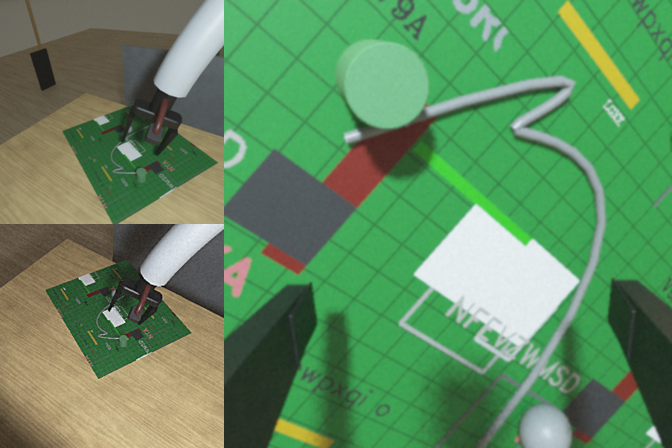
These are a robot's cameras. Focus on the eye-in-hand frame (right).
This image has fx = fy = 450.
> Which of the ball at 546,433 and the surface at 448,125 is at the greater distance from the camera?
[a] the surface at 448,125
[b] the ball at 546,433
[b]
> Given the cylinder at 383,83 and the surface at 573,445, return the one closer to the camera.
[a] the cylinder at 383,83
[b] the surface at 573,445
[a]
> Distance of the surface at 633,112 from the lens?
[a] 5 inches
[b] 3 inches
[c] 12 inches
[d] 8 inches
[d]
> Is it more than 17 inches from the camera to the surface at 360,270?
[a] Yes
[b] No
[b]
> How long would a straight line from the cylinder at 383,83 to the ball at 546,433 be?
[a] 7 inches
[b] 30 inches
[c] 15 inches
[d] 4 inches
[a]
